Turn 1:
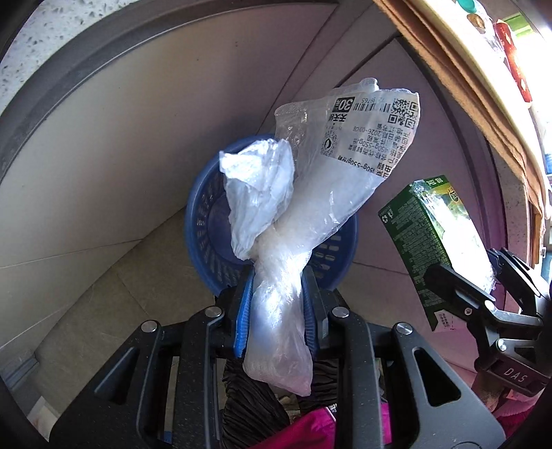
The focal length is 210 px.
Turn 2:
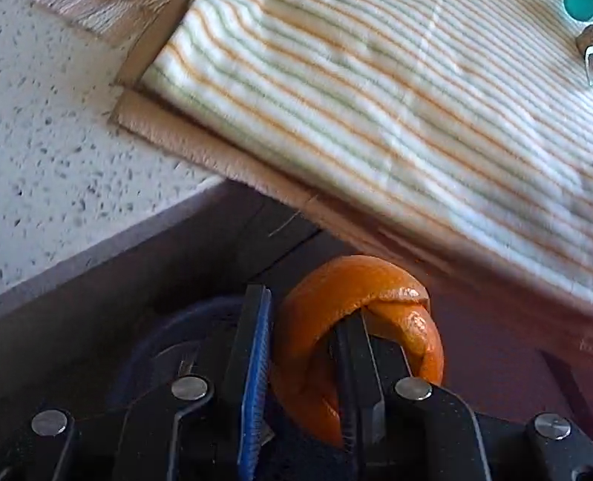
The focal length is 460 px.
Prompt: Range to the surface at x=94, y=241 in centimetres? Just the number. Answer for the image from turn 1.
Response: 26.1

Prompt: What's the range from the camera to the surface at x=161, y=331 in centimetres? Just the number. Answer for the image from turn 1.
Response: 6.2

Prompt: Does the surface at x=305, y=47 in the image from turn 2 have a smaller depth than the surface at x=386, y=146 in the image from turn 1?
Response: No

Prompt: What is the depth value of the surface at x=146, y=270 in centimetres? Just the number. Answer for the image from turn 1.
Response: 67.3

